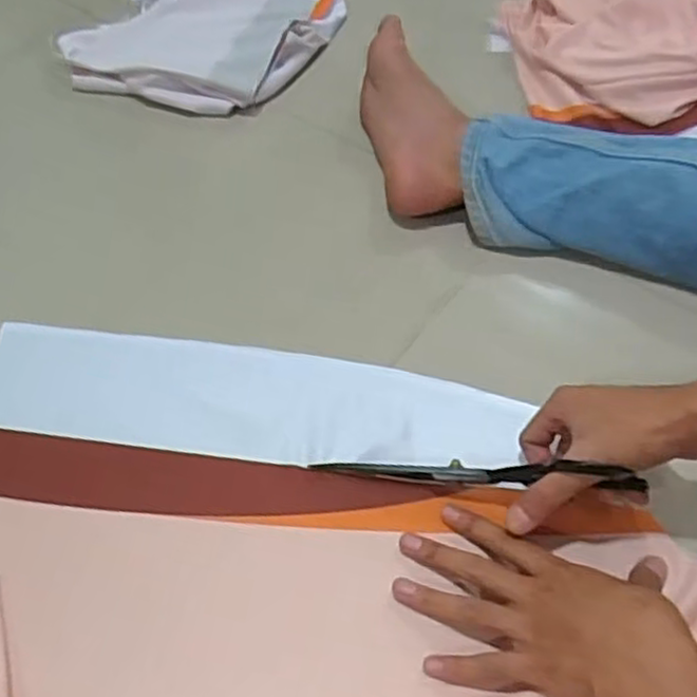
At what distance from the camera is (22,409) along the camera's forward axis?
58.5cm

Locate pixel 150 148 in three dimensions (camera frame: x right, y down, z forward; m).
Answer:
(-0.201, -0.203, 0.752)

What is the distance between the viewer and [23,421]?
58.2 cm

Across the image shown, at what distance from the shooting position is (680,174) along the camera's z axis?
61.2 cm

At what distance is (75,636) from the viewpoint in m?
0.491

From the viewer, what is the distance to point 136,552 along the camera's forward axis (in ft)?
1.710

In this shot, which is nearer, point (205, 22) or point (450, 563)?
point (450, 563)

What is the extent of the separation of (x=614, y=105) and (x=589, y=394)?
41.9cm

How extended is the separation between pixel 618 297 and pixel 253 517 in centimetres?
36.1

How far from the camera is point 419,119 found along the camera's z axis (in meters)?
0.679

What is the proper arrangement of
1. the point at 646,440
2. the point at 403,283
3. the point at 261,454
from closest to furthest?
the point at 646,440
the point at 261,454
the point at 403,283

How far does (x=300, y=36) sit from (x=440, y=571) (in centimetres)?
61.5

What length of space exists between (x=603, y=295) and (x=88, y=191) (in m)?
0.504

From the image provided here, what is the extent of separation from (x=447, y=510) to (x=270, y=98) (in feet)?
1.615

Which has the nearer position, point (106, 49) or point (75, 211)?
point (75, 211)

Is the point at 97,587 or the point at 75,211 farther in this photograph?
the point at 75,211

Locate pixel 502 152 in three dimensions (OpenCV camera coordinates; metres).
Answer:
(0.136, -0.174, 0.663)

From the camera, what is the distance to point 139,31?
33.31 inches

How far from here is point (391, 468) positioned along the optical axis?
53.9 cm

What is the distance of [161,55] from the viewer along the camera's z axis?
2.689 feet

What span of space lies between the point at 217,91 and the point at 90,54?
0.164 metres

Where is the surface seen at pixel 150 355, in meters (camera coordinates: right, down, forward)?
(-0.161, 0.005, 0.607)

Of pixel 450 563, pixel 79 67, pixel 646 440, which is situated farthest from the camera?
pixel 79 67
